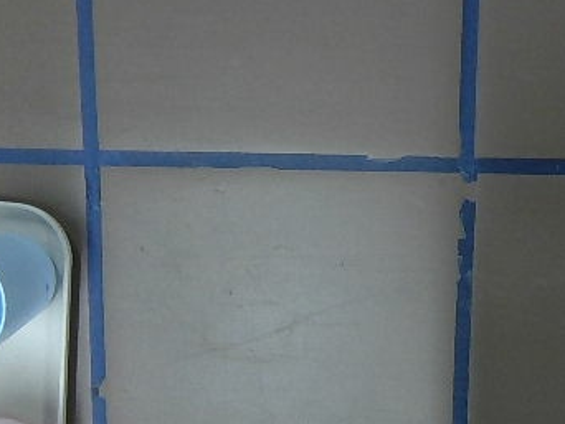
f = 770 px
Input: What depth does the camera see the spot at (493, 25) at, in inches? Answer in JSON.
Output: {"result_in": 18.1}
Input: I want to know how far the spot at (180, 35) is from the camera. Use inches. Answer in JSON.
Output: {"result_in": 19.4}
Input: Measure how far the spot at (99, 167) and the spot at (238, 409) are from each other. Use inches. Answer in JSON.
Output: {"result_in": 7.2}
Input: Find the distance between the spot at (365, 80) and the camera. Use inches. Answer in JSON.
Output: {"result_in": 18.8}
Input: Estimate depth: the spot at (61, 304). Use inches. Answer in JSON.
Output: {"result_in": 20.4}
